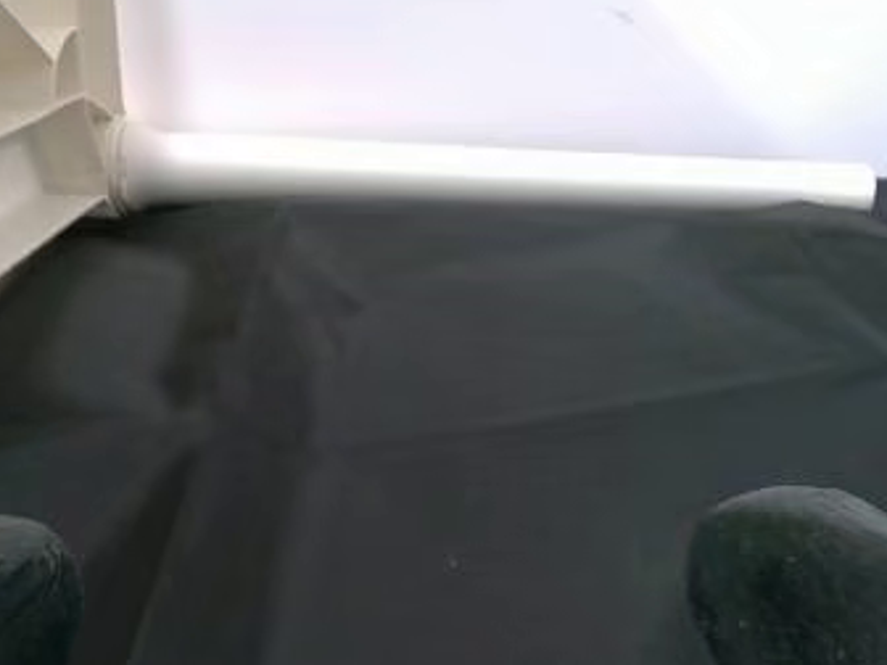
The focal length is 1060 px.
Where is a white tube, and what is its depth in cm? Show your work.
Position in the image: (157, 164)
Edges: (109, 166), (859, 166)
Size in the image = 859 - 109 = 750 px
Real size ≈ 36.9 cm
Depth = focal length * real size / size in the image = 1060 * 36.9 / 750 = 52.2 cm
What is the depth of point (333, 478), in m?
0.263
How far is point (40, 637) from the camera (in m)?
0.091
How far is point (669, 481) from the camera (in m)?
0.253
